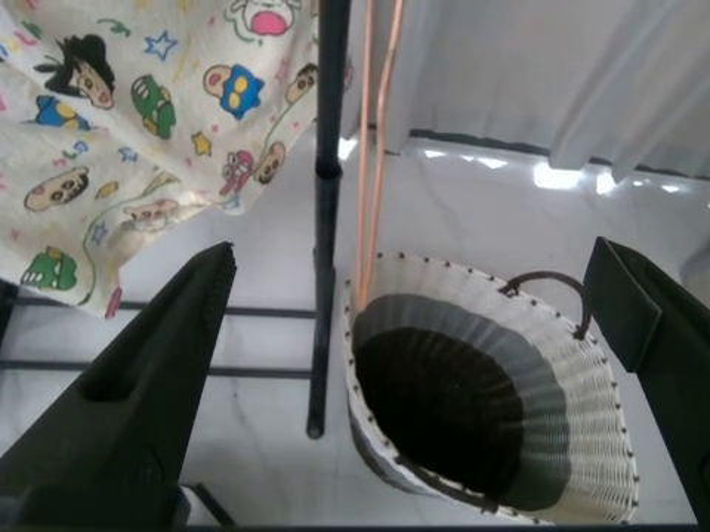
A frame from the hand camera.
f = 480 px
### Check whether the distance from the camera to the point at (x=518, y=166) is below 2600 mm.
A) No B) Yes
B) Yes

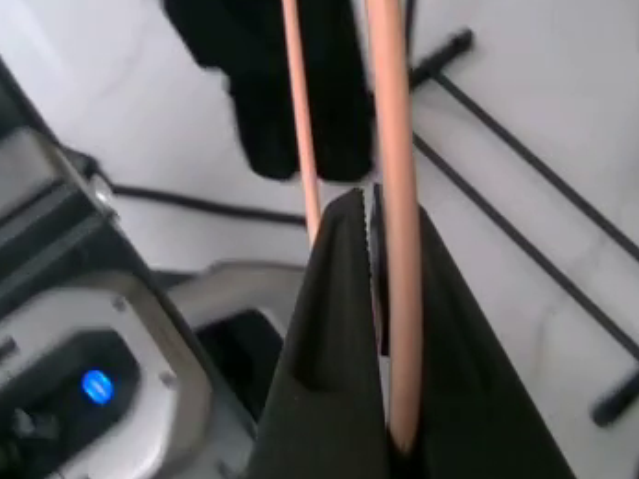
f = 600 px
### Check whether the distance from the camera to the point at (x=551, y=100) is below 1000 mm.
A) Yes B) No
B) No

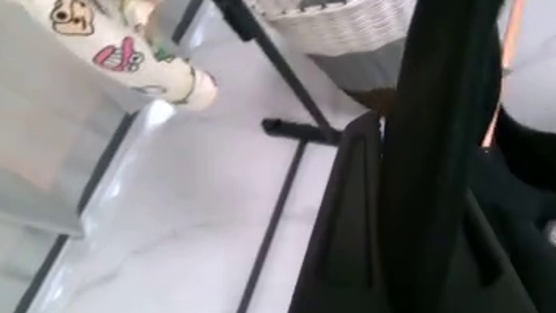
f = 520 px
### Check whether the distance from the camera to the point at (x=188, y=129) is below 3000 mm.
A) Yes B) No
A) Yes

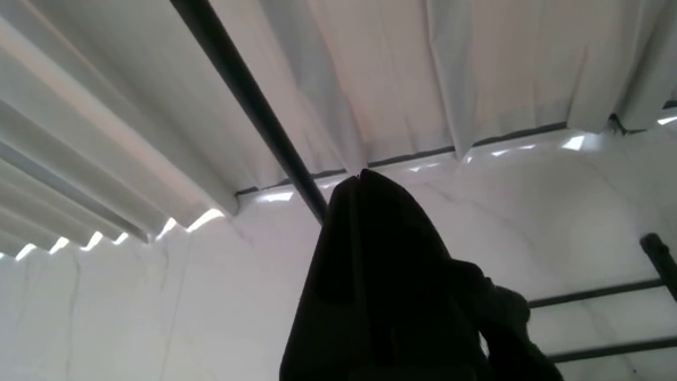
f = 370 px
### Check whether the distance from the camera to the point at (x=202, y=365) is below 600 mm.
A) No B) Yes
A) No

